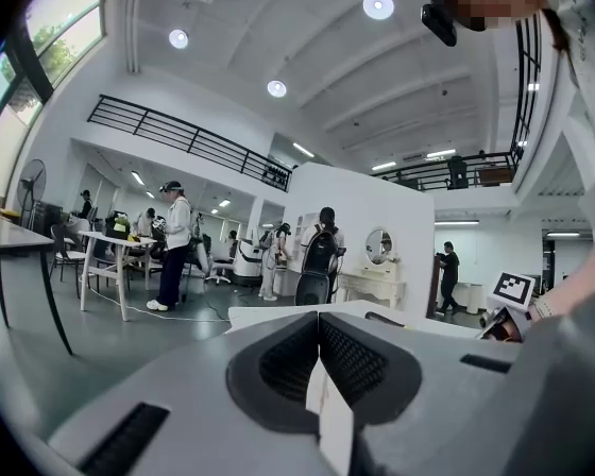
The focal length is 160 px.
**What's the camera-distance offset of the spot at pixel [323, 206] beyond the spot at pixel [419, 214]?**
1.58 m

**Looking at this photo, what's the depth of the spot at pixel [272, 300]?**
2.74 m

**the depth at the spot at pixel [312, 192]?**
3.87 m

